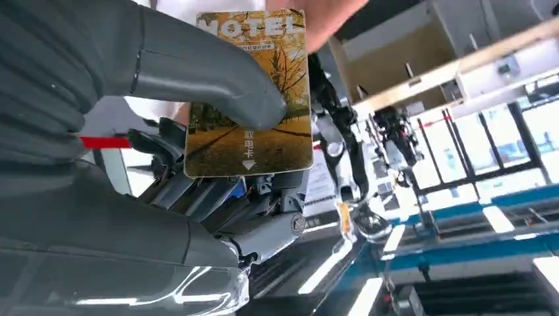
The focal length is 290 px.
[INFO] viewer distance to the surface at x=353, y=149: 1.83 metres
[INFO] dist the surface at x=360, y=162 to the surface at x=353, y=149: 0.10 metres
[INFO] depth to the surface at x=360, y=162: 1.80 metres
